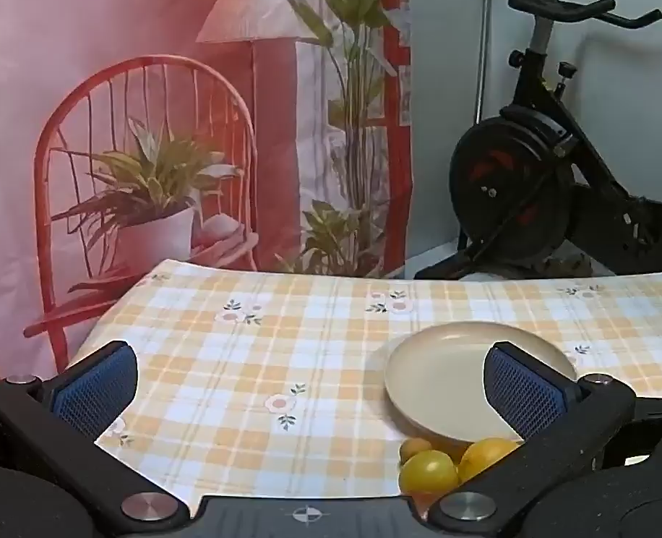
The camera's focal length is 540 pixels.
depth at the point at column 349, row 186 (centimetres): 117
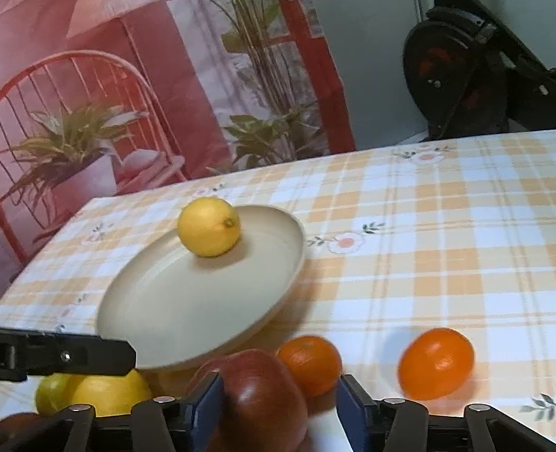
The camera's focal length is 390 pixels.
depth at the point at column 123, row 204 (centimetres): 62
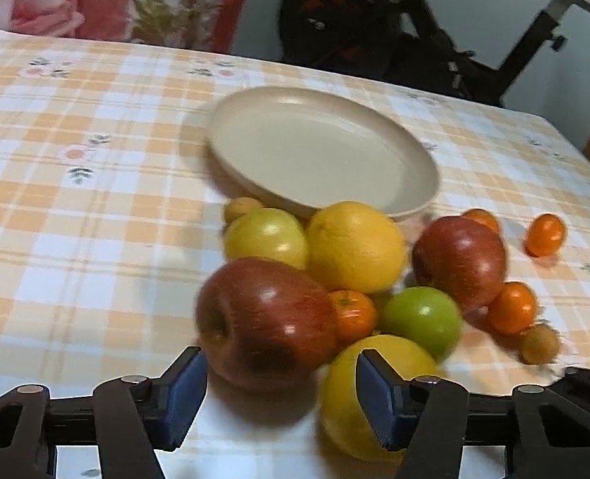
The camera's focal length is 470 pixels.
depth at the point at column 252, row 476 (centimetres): 19
